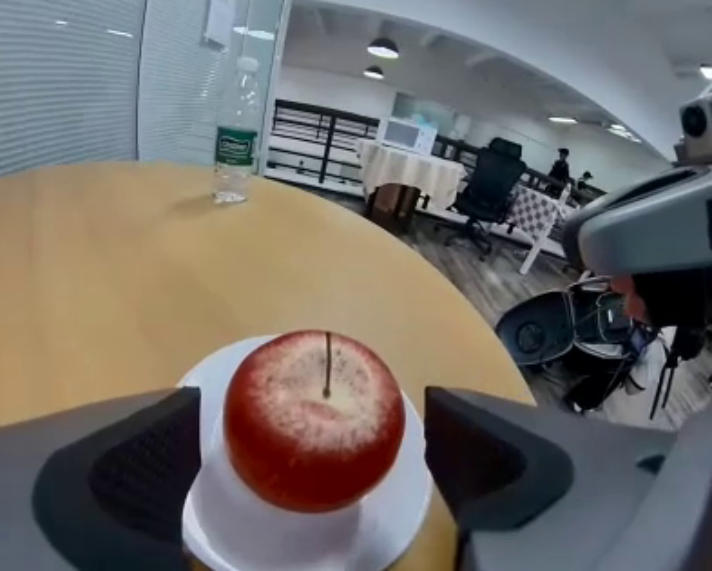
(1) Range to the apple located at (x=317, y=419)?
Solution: 0.100 m
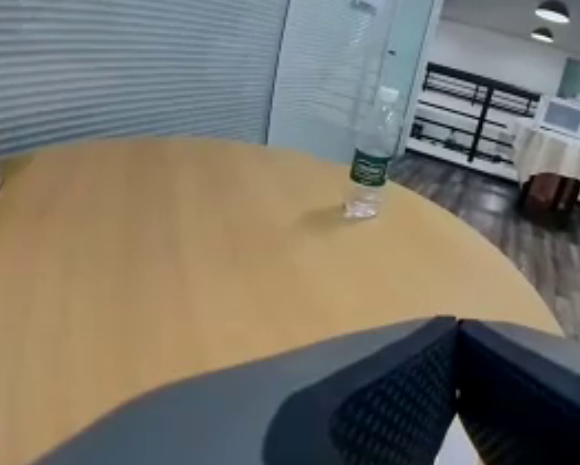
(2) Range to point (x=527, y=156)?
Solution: 1.811 m
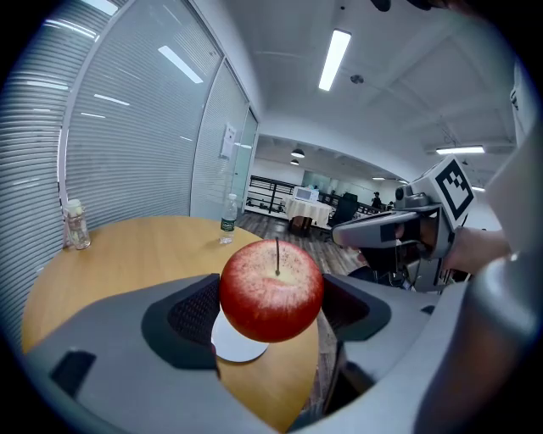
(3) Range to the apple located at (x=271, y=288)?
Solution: 0.061 m
